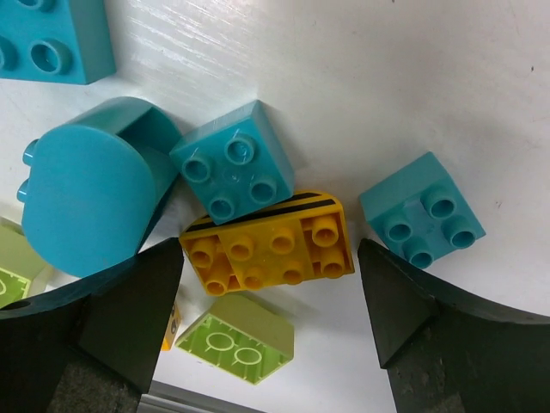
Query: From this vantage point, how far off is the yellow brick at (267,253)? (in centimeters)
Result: 12.9 centimeters.
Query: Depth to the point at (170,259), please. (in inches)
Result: 5.3 inches.
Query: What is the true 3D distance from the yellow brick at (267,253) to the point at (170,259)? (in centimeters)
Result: 3.9 centimeters.
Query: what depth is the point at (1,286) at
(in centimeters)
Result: 14.4 centimeters.
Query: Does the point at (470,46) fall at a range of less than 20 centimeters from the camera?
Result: Yes.
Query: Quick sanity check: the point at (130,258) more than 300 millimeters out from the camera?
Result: No.
